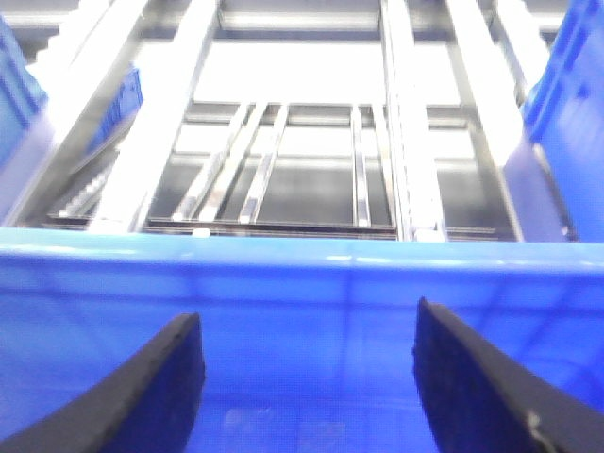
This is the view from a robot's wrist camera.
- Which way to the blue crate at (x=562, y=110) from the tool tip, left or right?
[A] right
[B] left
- [A] right
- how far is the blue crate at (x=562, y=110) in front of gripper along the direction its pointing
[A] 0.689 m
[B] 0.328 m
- [B] 0.328 m
